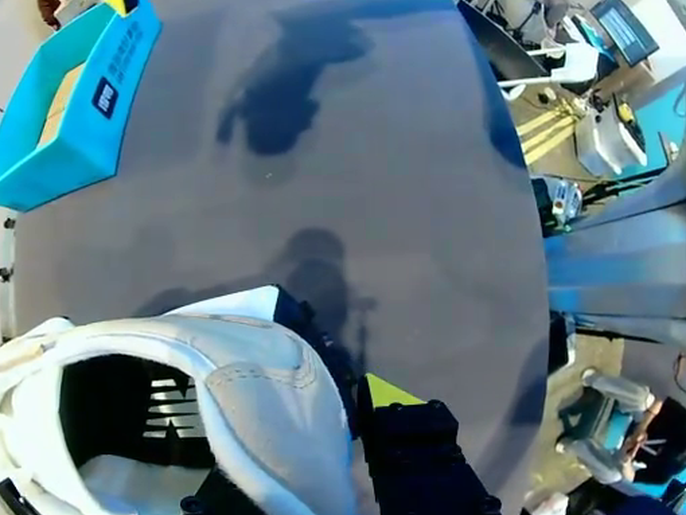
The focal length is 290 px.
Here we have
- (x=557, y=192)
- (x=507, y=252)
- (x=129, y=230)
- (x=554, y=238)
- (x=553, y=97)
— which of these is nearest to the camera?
(x=129, y=230)

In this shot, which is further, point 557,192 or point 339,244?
point 557,192

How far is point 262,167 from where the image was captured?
33.6 centimetres

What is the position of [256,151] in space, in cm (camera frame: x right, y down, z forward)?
(-11.1, -13.8, 33.8)

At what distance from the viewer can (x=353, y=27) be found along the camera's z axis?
38.1cm

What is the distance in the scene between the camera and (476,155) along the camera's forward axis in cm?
37.2

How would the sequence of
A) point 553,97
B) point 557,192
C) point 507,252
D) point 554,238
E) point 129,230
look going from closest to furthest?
point 129,230, point 507,252, point 554,238, point 557,192, point 553,97

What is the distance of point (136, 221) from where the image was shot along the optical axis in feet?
1.018

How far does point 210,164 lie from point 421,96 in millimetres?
321

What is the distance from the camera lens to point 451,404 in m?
0.327

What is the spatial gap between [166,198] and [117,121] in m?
0.174

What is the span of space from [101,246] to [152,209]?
4.16 inches

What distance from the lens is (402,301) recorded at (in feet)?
1.102

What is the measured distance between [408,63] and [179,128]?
1.209 feet

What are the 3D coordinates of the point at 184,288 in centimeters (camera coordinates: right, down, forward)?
(-19.4, 3.7, 31.0)

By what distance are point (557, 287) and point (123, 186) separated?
3.176 feet

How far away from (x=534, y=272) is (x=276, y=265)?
37.1 cm

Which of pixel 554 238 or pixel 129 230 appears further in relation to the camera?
pixel 554 238

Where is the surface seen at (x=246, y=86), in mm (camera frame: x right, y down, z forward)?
(-141, -253, 348)

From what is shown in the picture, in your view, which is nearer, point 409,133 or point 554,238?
point 409,133

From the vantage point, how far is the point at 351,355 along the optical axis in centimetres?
32.2

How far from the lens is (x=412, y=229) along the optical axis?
0.347 metres

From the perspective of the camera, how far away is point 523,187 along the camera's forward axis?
0.376 metres
